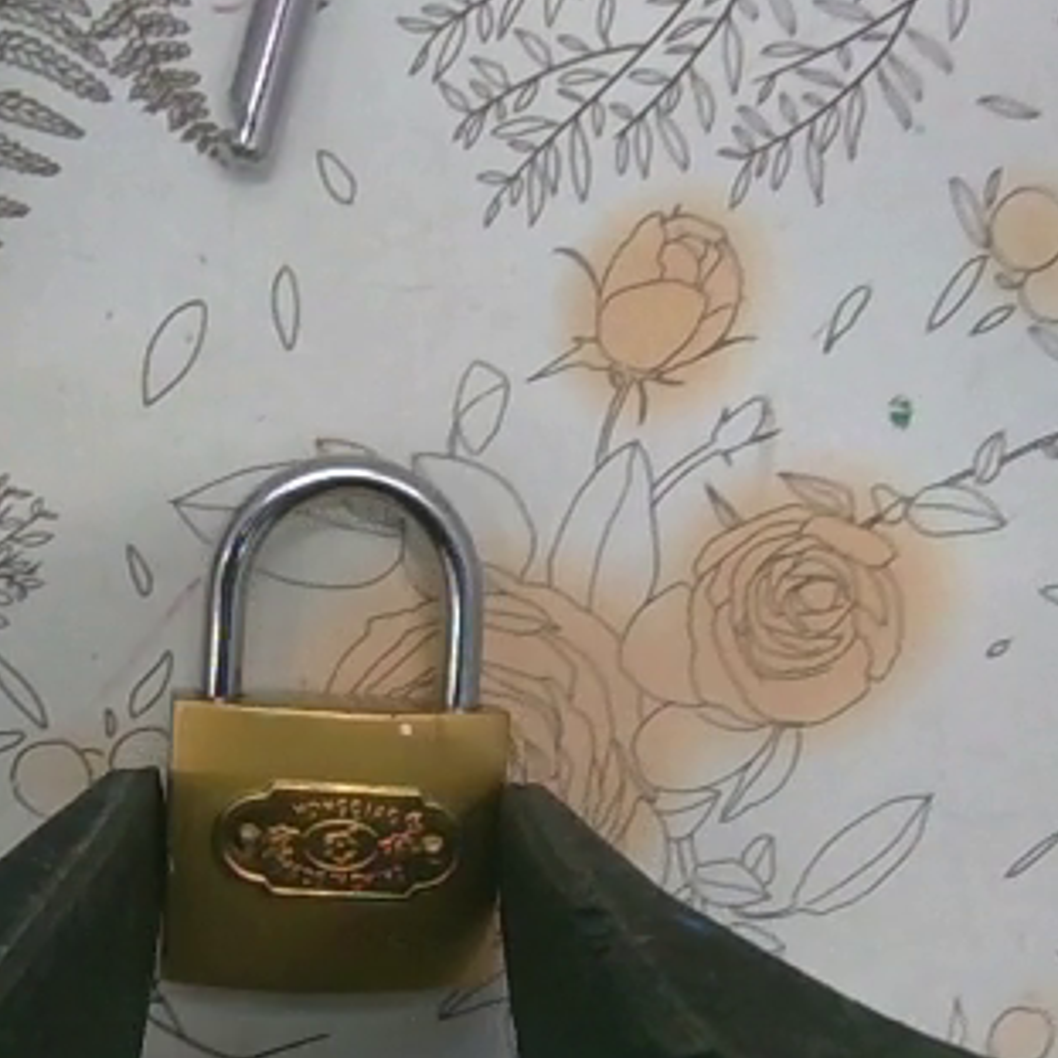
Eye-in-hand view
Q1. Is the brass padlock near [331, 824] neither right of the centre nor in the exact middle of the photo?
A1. yes

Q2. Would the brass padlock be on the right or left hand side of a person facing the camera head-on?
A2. right

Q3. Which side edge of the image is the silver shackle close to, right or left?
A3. left

